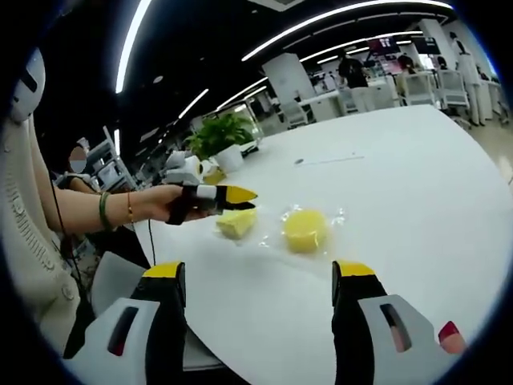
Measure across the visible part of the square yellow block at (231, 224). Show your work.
True size ≈ 9.7 cm
Edges: (216, 226), (254, 223)
Size in the image = √((254 - 216)² + (226 - 223)²) = 38 px
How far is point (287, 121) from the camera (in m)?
3.427
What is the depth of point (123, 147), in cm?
408.9
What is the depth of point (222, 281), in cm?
28.8
